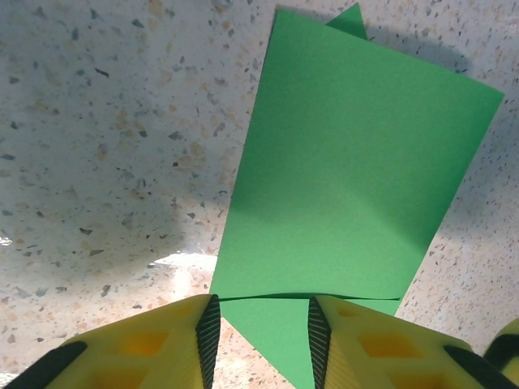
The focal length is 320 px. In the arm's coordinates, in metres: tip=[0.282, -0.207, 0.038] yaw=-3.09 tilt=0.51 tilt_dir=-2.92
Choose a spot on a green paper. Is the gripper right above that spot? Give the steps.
Green paper: at (366, 133)
Where the gripper would land: (226, 260)
Error right in the picture ≈ 0.060 m
Error up in the picture ≈ 0.042 m
Picture right, in the arm's axes = (cos(yaw), sin(yaw)) = (cos(-3.09), sin(-3.09)) = (-0.999, -0.052)
Picture up, in the arm's axes = (-sin(yaw), cos(yaw)) = (0.052, -0.999)
Move = error right × picture right + error up × picture up = 0.060 × (-0.999, -0.052) + 0.042 × (0.052, -0.999) = (-0.058, -0.045) m
New position = tip + move = (0.282, -0.207) + (-0.058, -0.045) = (0.224, -0.252) m
Length of the move = √((-0.058)² + (-0.045)²) = 0.073 m
Lined up (within 0.02 m)? 0.073 ≥ 0.02, so no
